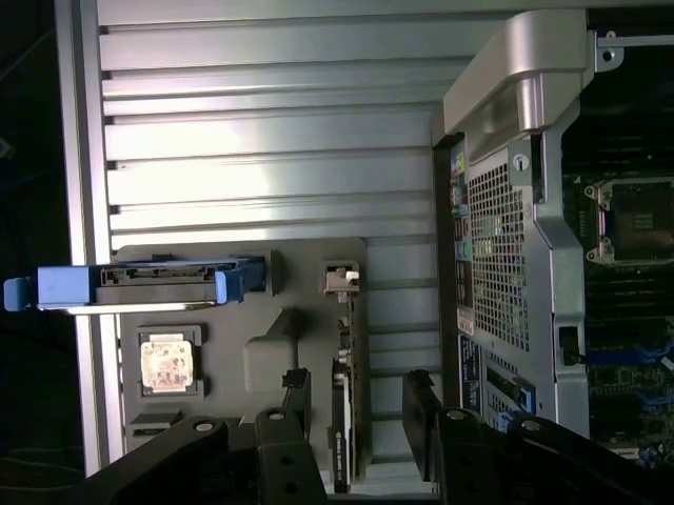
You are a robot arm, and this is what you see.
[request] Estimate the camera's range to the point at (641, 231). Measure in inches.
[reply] About 14.0 in
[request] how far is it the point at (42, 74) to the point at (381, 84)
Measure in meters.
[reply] About 1.258 m
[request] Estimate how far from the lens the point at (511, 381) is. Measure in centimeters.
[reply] About 30.1 cm
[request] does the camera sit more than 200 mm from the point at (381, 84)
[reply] Yes
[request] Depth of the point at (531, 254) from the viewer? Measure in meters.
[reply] About 0.224 m
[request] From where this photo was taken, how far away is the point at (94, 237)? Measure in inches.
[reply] About 14.5 in
